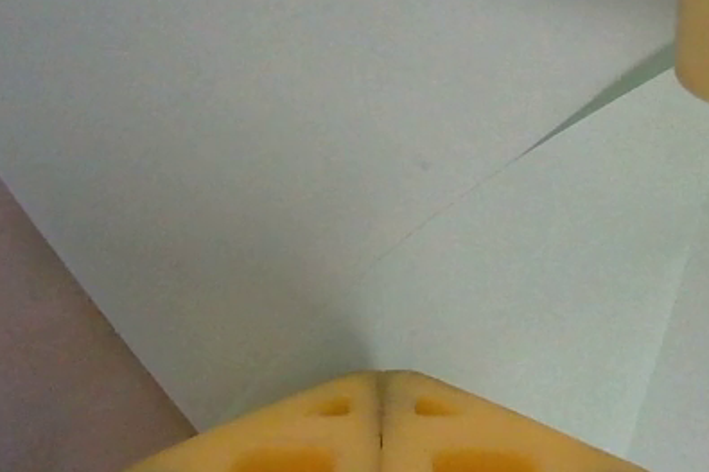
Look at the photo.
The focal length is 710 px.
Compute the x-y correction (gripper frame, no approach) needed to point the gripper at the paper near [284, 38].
Left by 1.1 centimeters / up by 4.3 centimeters
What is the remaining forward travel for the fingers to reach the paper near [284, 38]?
0.8 centimeters
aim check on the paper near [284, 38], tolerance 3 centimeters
No
